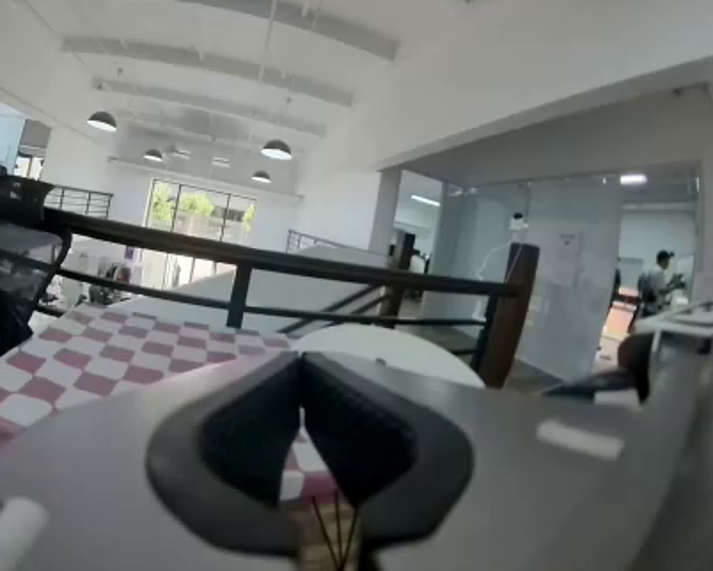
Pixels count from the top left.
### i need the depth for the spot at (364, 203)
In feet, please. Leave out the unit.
13

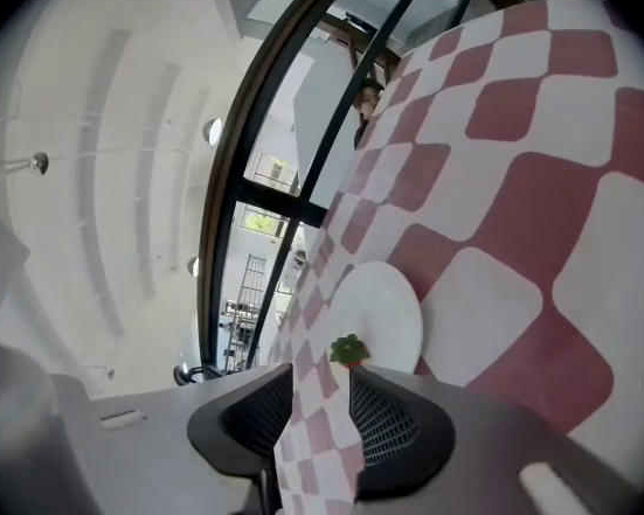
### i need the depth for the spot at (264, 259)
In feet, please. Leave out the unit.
20

